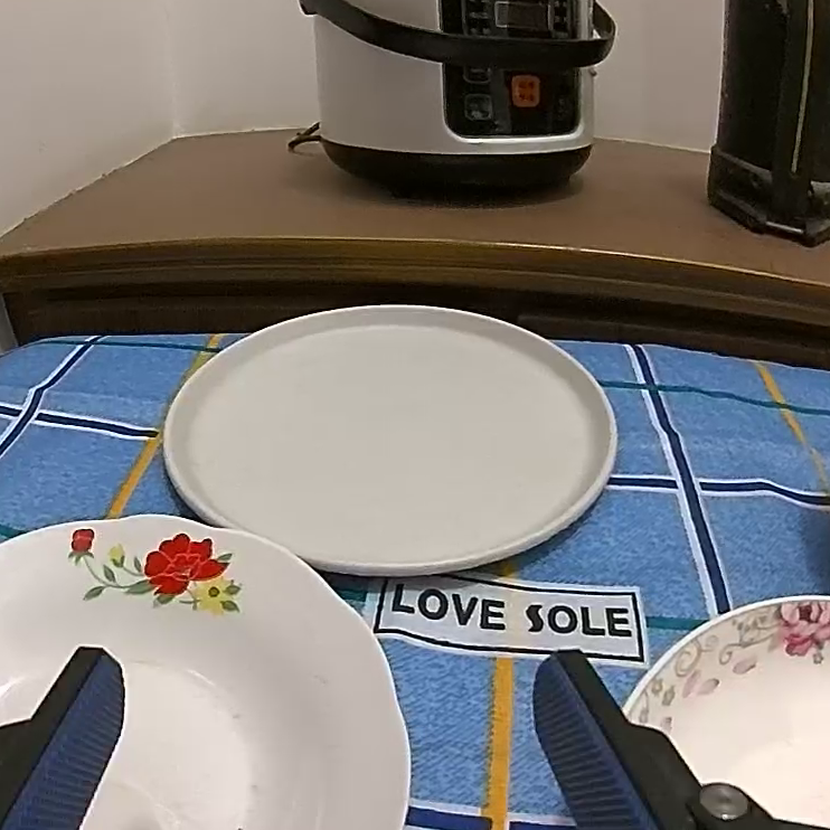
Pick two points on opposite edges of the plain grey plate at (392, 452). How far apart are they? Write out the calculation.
Physical span ≈ 19.8 cm
Opposite edges: (163, 441), (616, 441)
Apparent span = 616 - 163 = 453 px
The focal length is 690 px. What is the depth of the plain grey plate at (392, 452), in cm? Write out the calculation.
Depth = focal length · physical span / apparent span = 690 · 19.8 / 453 = 30.2 cm
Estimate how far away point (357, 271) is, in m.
0.395
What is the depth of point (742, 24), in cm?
34.2
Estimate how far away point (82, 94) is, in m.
0.533
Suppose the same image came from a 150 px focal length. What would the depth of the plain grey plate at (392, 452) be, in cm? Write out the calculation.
Depth = focal length · physical span / apparent span = 150 · 19.8 / 453 = 6.6 cm
